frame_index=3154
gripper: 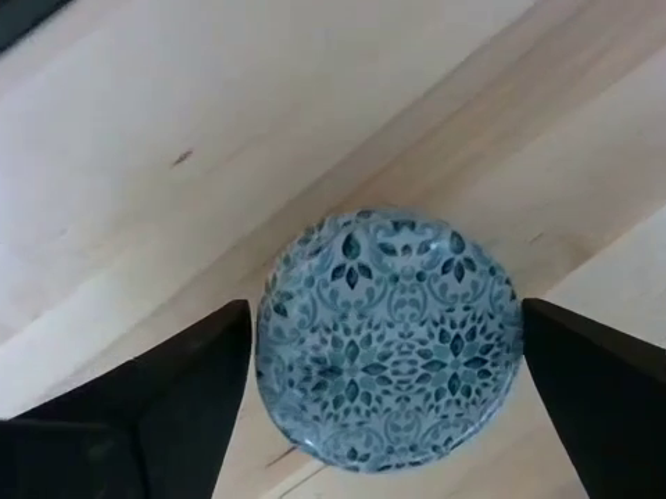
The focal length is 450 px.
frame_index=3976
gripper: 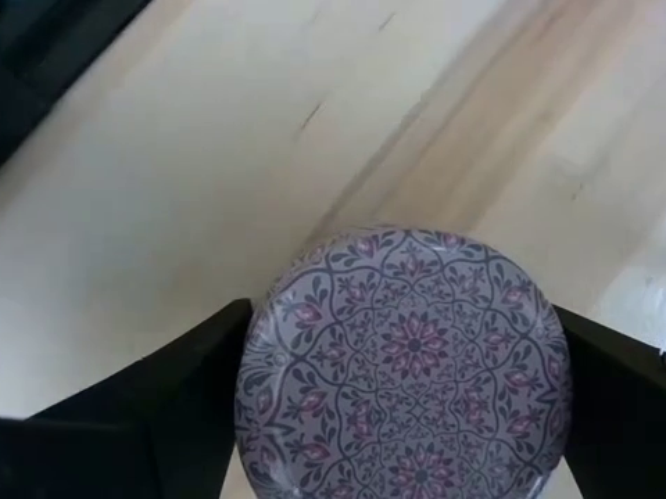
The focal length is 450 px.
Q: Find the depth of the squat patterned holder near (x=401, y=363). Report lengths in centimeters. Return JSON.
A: {"answer_cm": 7.3}
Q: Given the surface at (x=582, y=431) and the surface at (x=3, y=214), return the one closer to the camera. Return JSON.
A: {"answer": "surface at (x=582, y=431)"}
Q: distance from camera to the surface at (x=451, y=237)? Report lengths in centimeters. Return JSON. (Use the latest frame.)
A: {"answer_cm": 7.5}
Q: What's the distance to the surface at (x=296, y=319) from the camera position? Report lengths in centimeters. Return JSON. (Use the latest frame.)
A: {"answer_cm": 7.3}
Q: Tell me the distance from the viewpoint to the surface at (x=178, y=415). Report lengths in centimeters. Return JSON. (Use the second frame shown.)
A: {"answer_cm": 6.8}
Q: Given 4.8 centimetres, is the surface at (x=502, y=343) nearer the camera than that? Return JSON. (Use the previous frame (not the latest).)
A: {"answer": false}
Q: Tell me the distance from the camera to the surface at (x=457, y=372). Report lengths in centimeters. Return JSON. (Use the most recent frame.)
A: {"answer_cm": 7.4}
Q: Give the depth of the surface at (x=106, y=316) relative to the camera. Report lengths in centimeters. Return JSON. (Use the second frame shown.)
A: {"answer_cm": 10.7}
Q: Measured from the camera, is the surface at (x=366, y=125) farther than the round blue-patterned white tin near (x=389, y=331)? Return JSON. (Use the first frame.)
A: {"answer": true}
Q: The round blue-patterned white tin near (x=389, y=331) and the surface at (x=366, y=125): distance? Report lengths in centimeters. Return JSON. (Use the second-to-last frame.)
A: {"answer_cm": 5.8}
